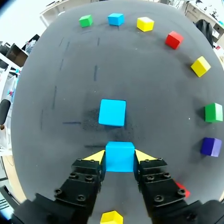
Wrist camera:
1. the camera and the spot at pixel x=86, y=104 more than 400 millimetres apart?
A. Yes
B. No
B
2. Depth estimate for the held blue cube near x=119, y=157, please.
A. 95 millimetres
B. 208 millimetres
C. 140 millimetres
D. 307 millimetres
A
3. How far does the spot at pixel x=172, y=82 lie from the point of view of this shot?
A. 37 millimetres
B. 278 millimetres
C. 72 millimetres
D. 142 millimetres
D
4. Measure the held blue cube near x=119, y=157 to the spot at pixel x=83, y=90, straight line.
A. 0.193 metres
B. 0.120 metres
B
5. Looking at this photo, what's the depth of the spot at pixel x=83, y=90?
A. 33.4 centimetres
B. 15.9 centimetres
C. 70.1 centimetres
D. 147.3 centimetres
B
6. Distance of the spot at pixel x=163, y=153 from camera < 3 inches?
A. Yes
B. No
B
